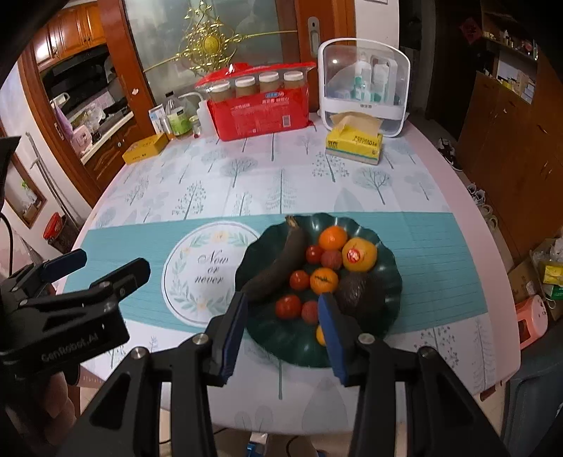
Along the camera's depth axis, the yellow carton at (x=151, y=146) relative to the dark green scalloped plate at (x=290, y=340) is farther.
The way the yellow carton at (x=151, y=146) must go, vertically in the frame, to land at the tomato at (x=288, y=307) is down.
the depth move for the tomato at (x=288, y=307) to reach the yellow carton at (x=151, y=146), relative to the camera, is farther
